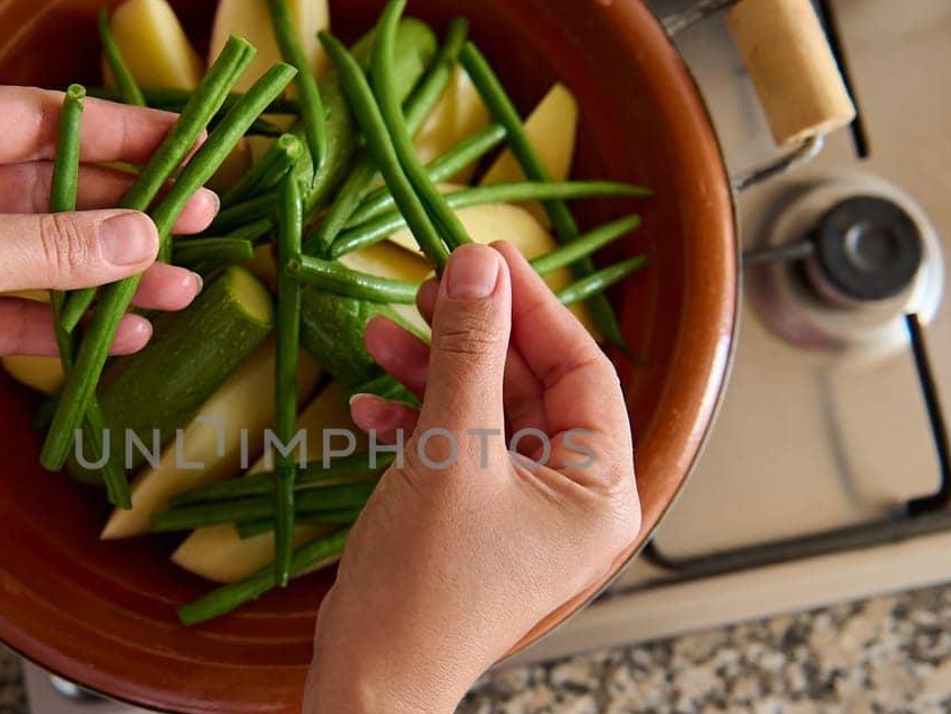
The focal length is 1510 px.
- the green bean @ (125, 288) to the sliced potato wedge @ (209, 441) dist (centimetres): 6
- approx. length of the green bean @ (125, 288) (centimetres): 14
- the sliced potato wedge @ (209, 441) len (centimetres): 9
